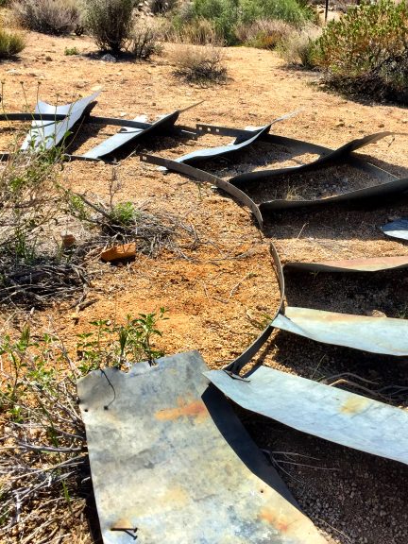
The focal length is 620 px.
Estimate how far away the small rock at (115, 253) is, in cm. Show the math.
Endpoints: (99, 256), (136, 250)
Real span ≈ 22.4 cm
Apparent span = √((136 − 99)² + (256 − 250)²) = 37 px
Depth = focal length × real span / apparent span = 620 × 22.4 / 37 = 375.4 cm
